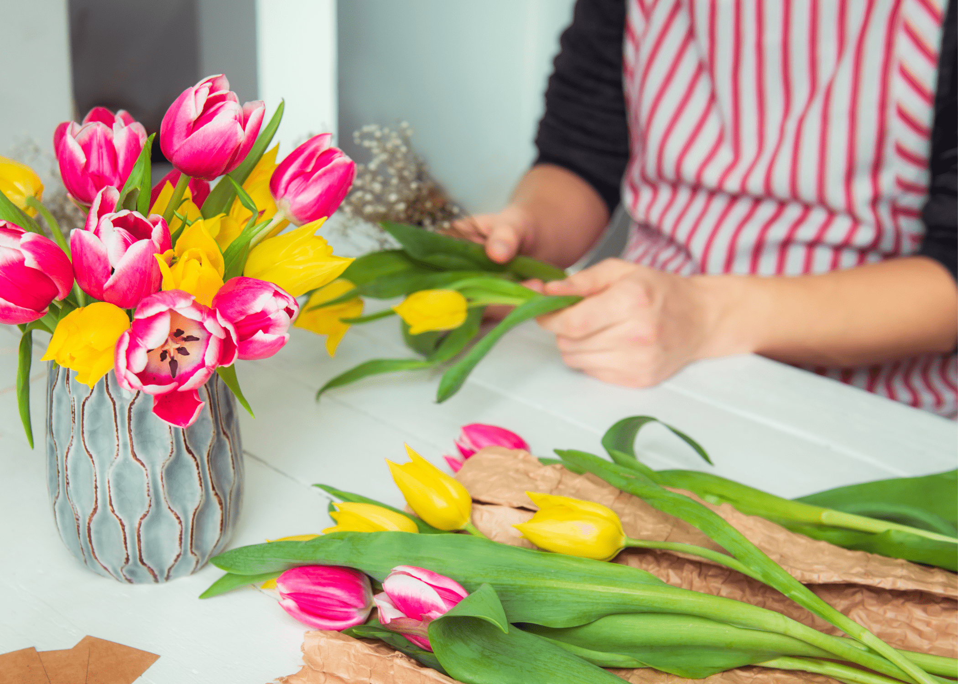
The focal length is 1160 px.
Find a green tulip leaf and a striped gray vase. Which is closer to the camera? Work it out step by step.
Green tulip leaf: pixel (493, 337), depth: about 84.1 cm
Striped gray vase: pixel (141, 477), depth: about 61.4 cm
Depths: 61.4 < 84.1
Answer: striped gray vase
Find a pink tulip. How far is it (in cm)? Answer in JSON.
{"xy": [174, 354], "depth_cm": 55.6}
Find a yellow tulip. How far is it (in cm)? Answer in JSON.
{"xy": [574, 527], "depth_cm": 62.0}
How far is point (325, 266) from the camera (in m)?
0.591
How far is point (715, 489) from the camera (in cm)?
71.3
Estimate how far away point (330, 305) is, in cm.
82.6
